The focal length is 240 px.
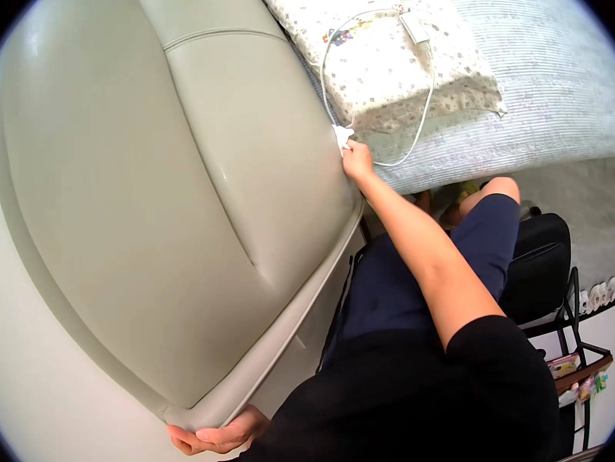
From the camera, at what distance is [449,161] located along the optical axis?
0.493 m

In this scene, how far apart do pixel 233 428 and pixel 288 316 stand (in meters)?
0.186

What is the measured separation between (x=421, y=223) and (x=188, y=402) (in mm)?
412

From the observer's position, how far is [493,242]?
13.94 inches

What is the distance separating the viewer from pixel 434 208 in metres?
1.008

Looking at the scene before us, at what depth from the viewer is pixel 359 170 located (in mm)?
429

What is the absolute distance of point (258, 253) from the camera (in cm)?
30.4

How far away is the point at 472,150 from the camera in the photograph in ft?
1.477

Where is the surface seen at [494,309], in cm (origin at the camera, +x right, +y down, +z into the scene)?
(22.0, 8.9, 19.9)

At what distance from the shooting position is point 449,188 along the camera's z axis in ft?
3.001

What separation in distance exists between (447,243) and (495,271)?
180mm

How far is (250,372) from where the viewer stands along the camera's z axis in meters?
0.258

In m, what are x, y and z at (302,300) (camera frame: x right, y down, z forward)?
(-0.007, 0.108, 0.358)

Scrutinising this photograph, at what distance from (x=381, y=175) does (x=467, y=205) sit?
10.35 inches

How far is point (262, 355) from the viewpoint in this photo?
0.921 ft

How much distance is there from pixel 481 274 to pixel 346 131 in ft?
1.332

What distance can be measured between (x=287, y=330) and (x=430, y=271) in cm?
22.1

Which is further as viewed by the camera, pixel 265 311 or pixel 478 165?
pixel 478 165

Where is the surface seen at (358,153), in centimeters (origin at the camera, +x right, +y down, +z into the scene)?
(10.2, -15.6, 45.0)
